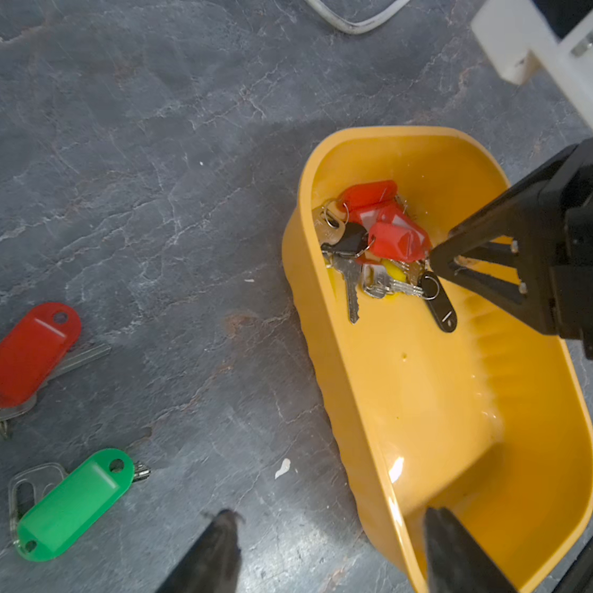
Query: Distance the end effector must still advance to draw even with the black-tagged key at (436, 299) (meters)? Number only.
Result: 0.187
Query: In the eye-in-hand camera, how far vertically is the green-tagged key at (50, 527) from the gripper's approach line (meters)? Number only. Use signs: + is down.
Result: +0.053
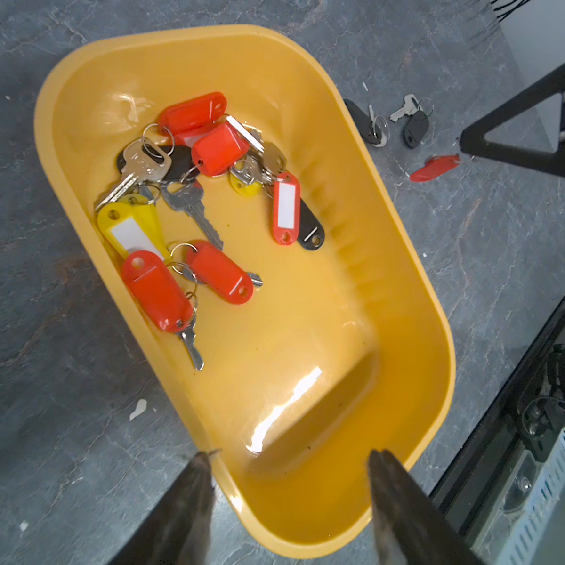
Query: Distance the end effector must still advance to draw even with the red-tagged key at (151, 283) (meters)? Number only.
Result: 0.098
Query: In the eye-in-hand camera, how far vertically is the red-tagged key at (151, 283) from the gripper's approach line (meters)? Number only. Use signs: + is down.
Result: -0.008
